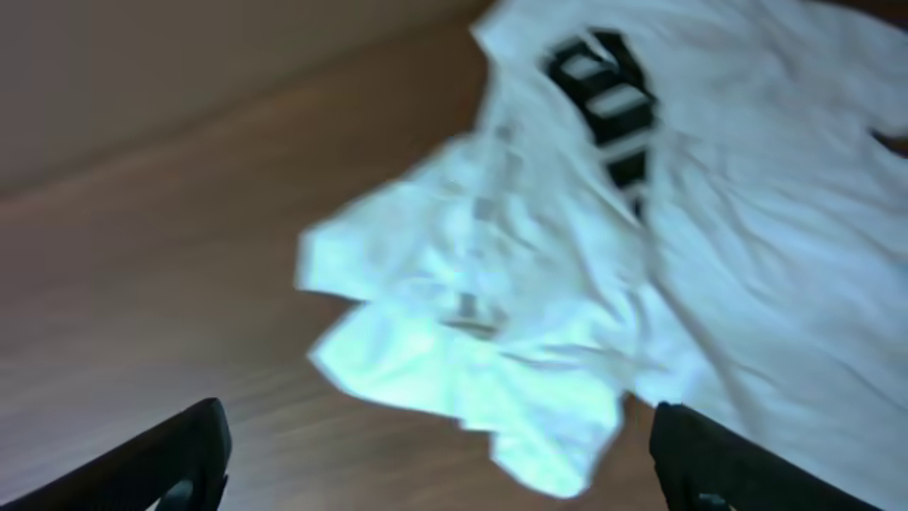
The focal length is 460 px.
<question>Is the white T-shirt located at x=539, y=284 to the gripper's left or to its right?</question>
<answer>Right!</answer>
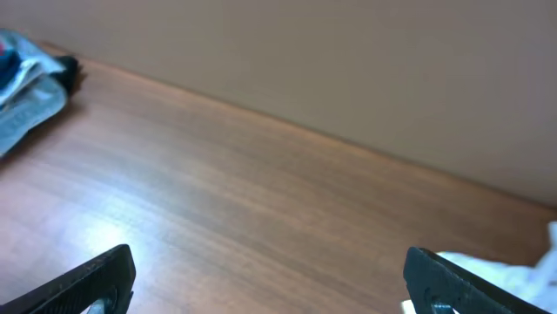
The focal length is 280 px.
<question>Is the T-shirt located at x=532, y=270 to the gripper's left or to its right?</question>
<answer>Right!</answer>
